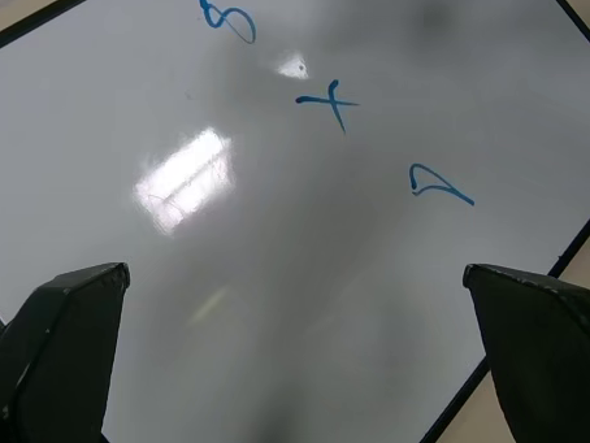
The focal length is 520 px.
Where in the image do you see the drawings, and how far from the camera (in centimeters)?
[334,105], 19.4 centimeters

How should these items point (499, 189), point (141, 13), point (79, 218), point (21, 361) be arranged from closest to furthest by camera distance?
point (21, 361), point (79, 218), point (141, 13), point (499, 189)

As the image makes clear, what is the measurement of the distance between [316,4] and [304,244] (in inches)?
3.70

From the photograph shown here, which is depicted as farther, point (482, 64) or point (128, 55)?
point (482, 64)

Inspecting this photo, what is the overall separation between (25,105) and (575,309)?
0.497ft

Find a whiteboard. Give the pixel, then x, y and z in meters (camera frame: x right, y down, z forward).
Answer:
[103, 170], at (-0.060, -0.016, 0.157)

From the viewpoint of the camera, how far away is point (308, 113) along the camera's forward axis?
0.619 ft

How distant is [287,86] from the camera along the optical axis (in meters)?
0.188

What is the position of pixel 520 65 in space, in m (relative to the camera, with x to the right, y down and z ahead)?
(0.099, -0.069, 0.234)

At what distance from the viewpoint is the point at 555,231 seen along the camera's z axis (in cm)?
22.2

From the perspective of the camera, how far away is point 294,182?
181 millimetres

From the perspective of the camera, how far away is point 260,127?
0.180 m

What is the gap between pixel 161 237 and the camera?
0.159 metres

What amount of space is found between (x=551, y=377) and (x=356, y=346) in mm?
102

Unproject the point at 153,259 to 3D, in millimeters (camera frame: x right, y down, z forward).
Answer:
(-44, 12, 157)

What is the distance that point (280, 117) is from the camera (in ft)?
0.604

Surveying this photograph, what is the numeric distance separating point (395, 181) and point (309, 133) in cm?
3.8

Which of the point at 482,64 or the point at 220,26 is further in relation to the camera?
the point at 482,64

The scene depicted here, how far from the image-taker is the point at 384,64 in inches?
8.10
